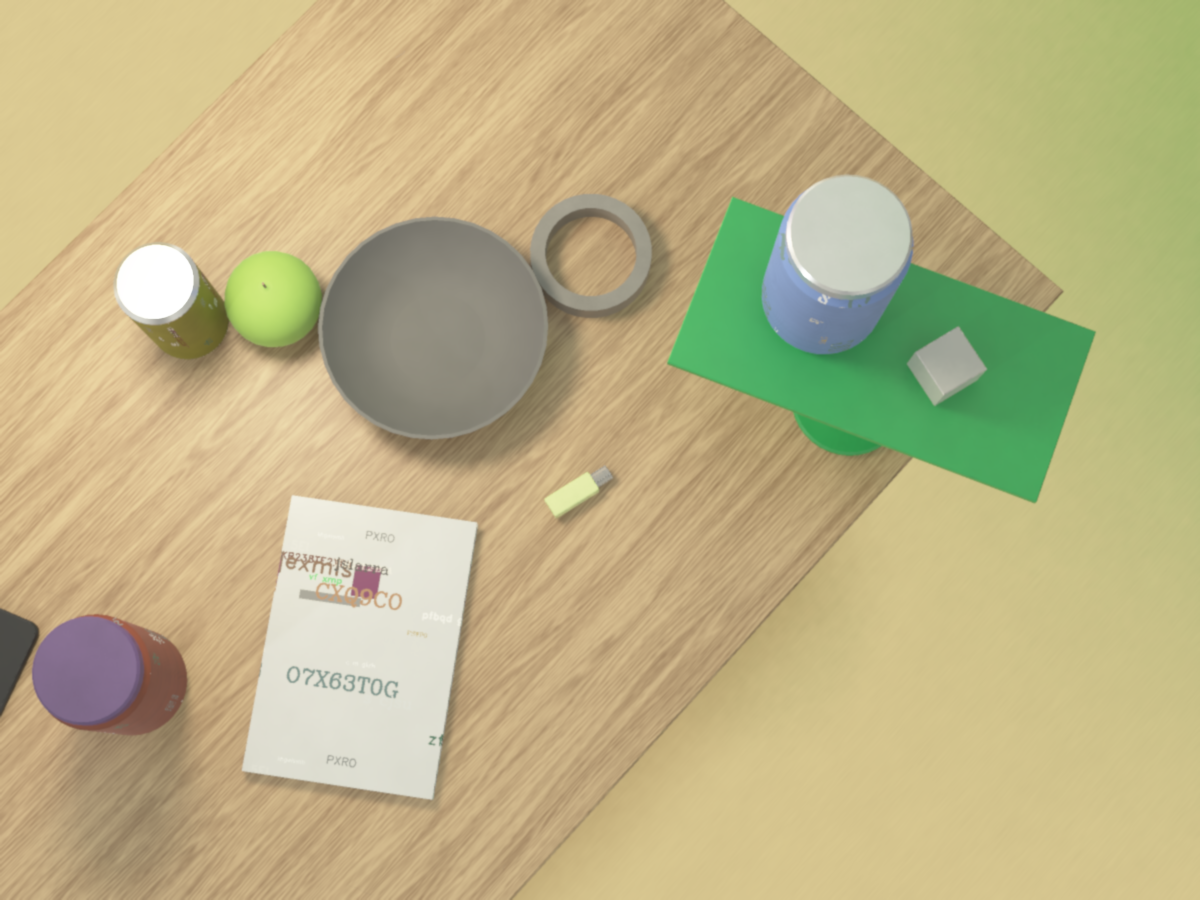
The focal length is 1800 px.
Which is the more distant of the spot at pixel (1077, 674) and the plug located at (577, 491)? the spot at pixel (1077, 674)
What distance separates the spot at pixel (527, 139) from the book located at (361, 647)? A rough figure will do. 0.5 m
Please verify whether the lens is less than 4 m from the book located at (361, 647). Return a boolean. true
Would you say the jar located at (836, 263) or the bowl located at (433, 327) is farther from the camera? the bowl
